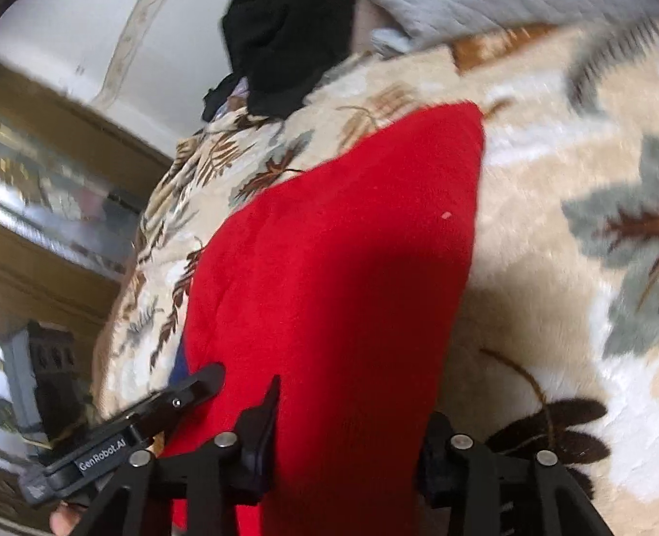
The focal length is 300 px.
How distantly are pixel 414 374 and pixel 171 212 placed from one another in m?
0.705

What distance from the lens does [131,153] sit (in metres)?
1.008

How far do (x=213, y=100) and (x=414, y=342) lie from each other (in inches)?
37.49

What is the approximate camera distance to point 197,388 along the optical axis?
0.506 feet

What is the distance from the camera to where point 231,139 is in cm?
51.8

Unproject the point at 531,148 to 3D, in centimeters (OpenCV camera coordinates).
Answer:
(12.3, -7.9, 14.2)

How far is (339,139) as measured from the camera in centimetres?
28.0

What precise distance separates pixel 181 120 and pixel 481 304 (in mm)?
1324

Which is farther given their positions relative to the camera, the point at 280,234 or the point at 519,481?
the point at 280,234

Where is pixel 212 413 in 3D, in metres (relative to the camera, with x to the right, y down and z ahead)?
(-0.071, 0.084, 0.151)

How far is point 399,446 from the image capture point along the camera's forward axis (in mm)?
75

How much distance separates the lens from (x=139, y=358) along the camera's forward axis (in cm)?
37.3

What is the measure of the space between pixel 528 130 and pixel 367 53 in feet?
1.088

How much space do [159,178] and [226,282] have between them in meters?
1.241

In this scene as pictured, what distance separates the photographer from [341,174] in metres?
0.176

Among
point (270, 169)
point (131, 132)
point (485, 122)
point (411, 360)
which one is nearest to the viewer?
point (411, 360)

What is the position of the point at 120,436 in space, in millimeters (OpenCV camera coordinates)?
(-105, 78, 101)

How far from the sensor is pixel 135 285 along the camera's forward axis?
521mm

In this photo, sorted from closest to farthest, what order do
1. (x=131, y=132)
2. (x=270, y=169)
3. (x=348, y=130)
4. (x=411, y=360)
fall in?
(x=411, y=360) → (x=348, y=130) → (x=270, y=169) → (x=131, y=132)

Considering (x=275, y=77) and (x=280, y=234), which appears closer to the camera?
(x=280, y=234)

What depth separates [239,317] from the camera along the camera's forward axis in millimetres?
167

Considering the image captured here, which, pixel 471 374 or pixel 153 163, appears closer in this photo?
pixel 471 374

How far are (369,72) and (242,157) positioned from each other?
0.251m
